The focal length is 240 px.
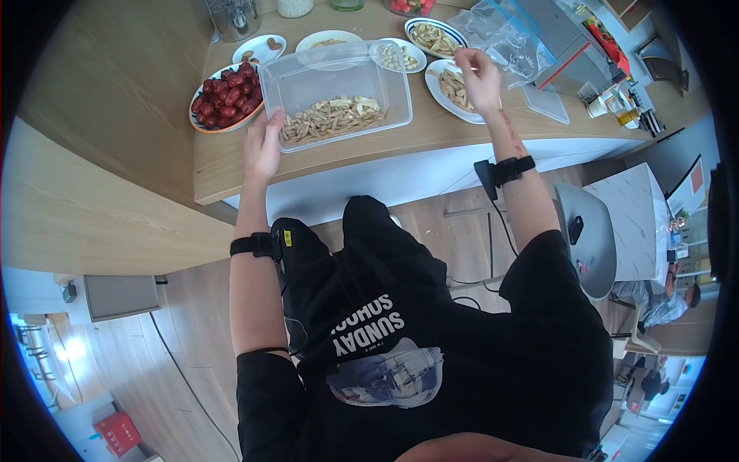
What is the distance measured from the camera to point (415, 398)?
20.1 cm

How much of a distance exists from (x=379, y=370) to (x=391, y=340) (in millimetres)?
75

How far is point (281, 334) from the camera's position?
28.8 cm

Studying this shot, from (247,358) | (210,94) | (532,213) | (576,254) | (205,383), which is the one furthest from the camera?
(205,383)

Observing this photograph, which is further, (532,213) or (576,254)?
(576,254)

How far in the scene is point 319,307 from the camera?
0.419 meters

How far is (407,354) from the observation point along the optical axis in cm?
27.9

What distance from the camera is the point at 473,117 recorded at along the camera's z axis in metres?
0.423

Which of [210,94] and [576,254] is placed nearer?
[210,94]

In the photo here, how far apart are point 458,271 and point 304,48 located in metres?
1.267

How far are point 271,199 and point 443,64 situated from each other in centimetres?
62.5

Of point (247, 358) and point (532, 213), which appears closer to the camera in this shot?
point (247, 358)

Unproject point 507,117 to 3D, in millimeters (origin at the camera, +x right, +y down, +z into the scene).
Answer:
(233, -171, 307)

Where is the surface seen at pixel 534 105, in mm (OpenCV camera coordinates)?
(471, -324, 469)

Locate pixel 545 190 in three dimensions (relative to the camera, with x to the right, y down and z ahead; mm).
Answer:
(278, -51, 285)

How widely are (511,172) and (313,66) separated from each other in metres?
0.407

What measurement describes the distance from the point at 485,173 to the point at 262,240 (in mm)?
368

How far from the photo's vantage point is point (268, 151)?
0.308 meters

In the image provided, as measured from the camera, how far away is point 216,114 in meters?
0.351

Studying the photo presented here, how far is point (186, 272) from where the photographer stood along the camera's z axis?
1109 mm

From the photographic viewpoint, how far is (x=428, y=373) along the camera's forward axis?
228 mm

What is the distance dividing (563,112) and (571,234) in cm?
39.1

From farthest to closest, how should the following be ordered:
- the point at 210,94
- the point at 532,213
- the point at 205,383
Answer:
the point at 205,383 > the point at 210,94 > the point at 532,213
